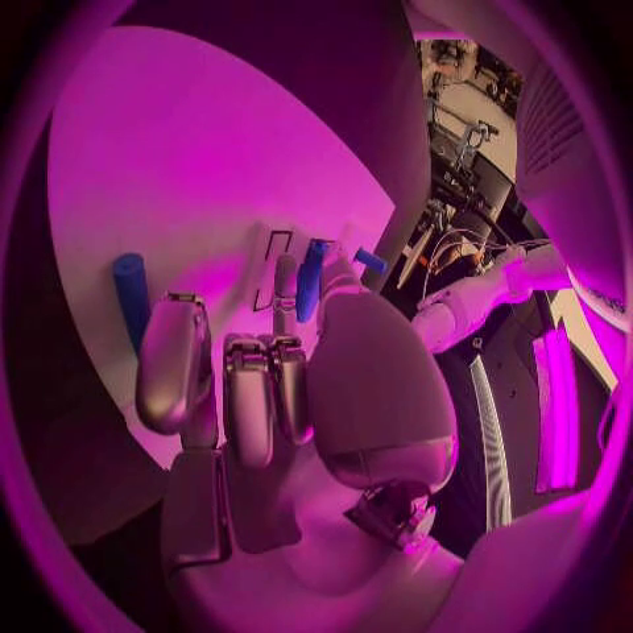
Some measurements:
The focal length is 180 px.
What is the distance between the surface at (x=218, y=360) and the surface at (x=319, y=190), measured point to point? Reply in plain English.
Measured point to point, the surface at (x=218, y=360) and the surface at (x=319, y=190) are 14.6 cm apart.
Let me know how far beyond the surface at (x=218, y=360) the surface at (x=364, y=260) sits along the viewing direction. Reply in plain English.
Compared with the surface at (x=218, y=360), the surface at (x=364, y=260) is farther from the lens by 9.6 cm.
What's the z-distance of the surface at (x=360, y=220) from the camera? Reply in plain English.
The surface at (x=360, y=220) has a depth from the camera of 21.5 cm.
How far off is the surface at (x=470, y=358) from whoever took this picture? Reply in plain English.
Seen from the camera, the surface at (x=470, y=358) lies at a depth of 218.7 cm.
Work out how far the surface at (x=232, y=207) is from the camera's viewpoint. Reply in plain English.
Measured from the camera, the surface at (x=232, y=207) is 8.8 cm away.
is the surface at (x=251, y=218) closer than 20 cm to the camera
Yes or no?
Yes.
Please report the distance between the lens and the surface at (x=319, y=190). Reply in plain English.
From the lens, the surface at (x=319, y=190) is about 13.2 cm away.
